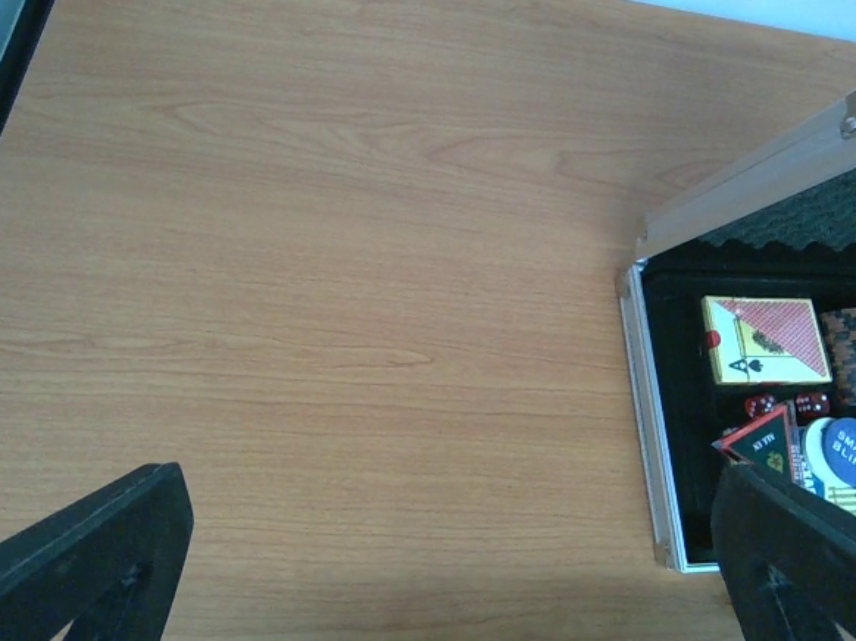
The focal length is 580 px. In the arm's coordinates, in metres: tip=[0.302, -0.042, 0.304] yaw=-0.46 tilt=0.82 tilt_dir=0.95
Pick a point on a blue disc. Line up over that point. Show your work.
Blue disc: pixel (853, 450)
Going straight down, the gripper lands at: (373, 511)
Offset right in the image ≈ 0.328 m
Offset up in the image ≈ 0.041 m
Image right, in the arm's axes = (cos(yaw), sin(yaw)) = (cos(-0.46), sin(-0.46)) = (0.896, -0.444)
Image up, in the arm's axes = (-sin(yaw), cos(yaw)) = (0.444, 0.896)
Move = offset right · image right + offset up · image up = 0.328 · (0.896, -0.444) + 0.041 · (0.444, 0.896) = (0.312, -0.109) m
New position = tip + move = (0.302, -0.042) + (0.312, -0.109) = (0.614, -0.151) m
Distance to move = √(0.312² + (-0.109)²) = 0.330 m
Lined up before the move (within 0.02 m)? 0.330 ≥ 0.02, so no
